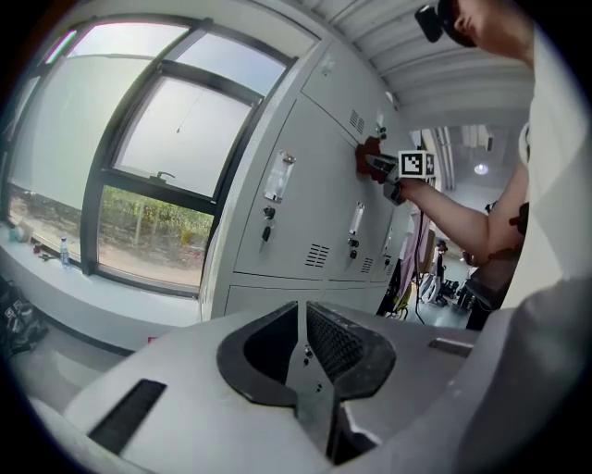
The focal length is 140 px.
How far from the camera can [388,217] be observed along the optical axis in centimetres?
54.4

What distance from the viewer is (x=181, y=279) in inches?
30.69

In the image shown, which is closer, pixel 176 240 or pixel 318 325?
pixel 318 325

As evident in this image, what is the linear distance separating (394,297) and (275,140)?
5.498 ft

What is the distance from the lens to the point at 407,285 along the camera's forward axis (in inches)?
44.45

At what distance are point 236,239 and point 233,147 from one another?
0.81m

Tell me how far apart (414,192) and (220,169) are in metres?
0.96

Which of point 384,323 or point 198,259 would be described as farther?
point 198,259

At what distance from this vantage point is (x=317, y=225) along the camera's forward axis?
1.155 ft

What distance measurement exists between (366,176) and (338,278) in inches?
13.90

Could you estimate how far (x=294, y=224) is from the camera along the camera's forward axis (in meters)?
0.32

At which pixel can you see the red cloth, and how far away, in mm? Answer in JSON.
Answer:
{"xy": [363, 162], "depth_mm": 371}

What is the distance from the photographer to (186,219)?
730 millimetres

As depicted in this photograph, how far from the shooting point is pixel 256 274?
0.965 feet

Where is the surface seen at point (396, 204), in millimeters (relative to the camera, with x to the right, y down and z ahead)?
(281, -91, 345)

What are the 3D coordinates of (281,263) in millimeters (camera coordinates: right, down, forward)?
(-37, 64, 319)

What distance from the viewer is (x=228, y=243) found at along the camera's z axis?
25.2 centimetres

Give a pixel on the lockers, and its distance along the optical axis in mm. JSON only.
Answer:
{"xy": [305, 193], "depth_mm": 315}

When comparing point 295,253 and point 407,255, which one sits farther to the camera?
point 407,255
